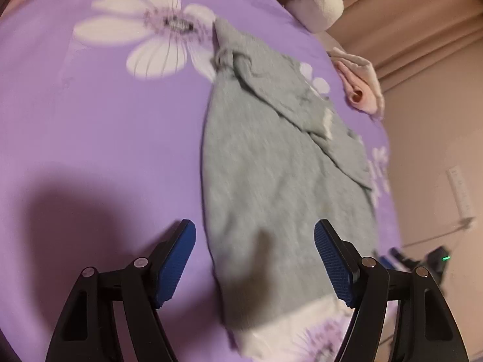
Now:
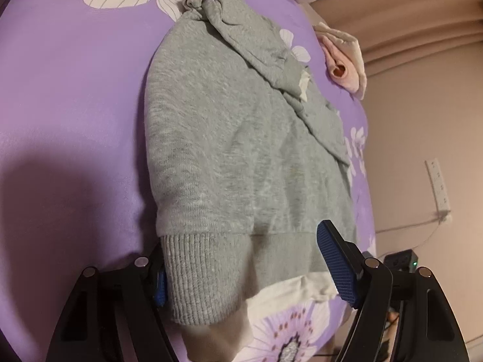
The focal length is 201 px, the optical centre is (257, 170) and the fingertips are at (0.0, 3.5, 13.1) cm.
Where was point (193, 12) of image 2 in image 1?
[227, 71]
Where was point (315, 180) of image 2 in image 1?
[343, 212]
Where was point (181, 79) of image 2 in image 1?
[233, 147]
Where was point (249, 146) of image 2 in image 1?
[289, 195]
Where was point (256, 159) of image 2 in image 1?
[295, 204]
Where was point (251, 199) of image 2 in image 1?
[294, 240]
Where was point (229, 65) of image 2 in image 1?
[265, 120]
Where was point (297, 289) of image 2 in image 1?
[330, 305]
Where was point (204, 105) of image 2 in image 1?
[252, 167]
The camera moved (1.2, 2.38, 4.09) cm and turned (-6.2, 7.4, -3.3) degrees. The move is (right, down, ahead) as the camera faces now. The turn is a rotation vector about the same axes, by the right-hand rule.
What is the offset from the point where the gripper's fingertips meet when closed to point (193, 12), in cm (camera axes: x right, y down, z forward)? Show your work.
Match in image 1: (227, 71)
Lens distortion: too large to triangulate
Depth ~ 15.2 cm
Right of the camera ~ -6.6 cm
Down from the camera ~ -16.3 cm
Offset = (right, down, depth) - fingertips = (-6.6, -16.3, 15.2) - (0.0, 3.5, 13.1) = (-6.6, -19.8, 2.1) cm
Is that point where the fingertips would close? no
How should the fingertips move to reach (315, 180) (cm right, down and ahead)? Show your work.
Match in image 1: (343, 212)
Lens distortion: too large to triangulate
Depth ~ 25.6 cm
Right of the camera ~ 7.6 cm
Down from the camera ~ 1.3 cm
Offset = (right, down, depth) - fingertips = (7.6, 1.3, 25.6) - (0.0, 3.5, 13.1) = (7.6, -2.2, 12.5) cm
Is that point where the fingertips would close? no
